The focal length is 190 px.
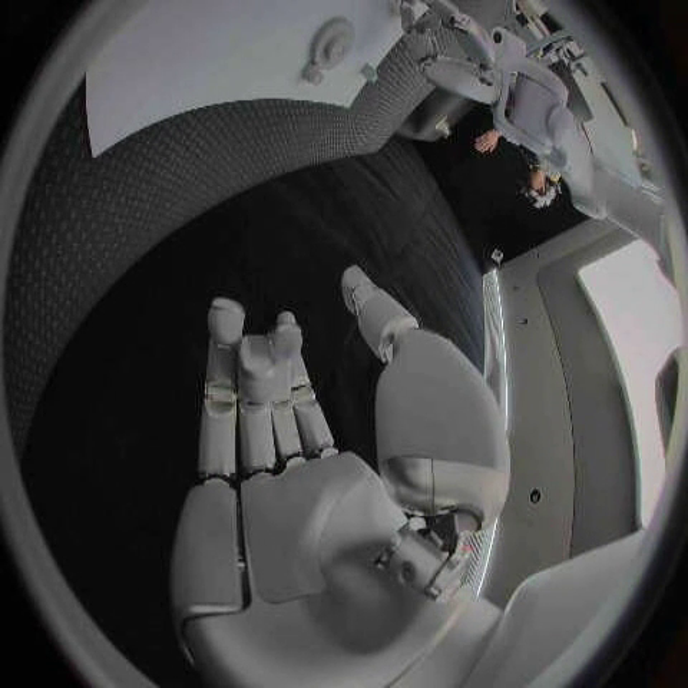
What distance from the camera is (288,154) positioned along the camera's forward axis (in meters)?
0.286

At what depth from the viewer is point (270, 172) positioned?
0.291 metres

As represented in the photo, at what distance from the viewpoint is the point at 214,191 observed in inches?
8.31

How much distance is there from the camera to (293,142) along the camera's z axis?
265 mm

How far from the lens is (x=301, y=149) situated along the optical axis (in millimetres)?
303
